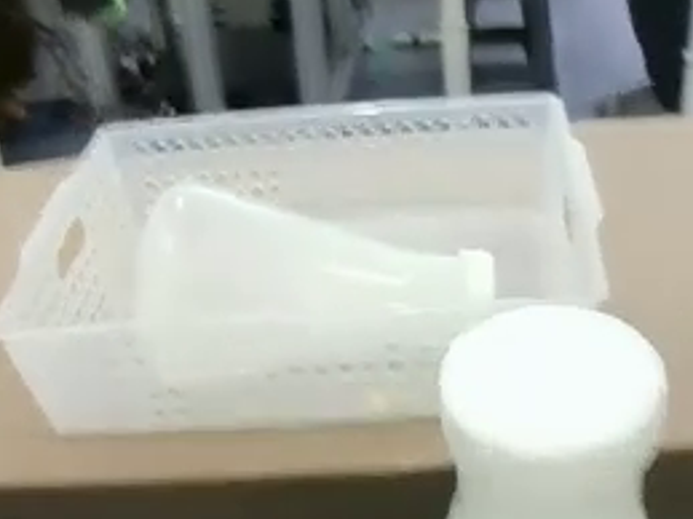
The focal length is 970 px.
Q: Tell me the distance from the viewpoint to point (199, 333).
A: Approx. 43cm
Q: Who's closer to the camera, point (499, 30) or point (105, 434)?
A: Point (105, 434)
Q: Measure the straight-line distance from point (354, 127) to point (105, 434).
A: Approx. 23cm
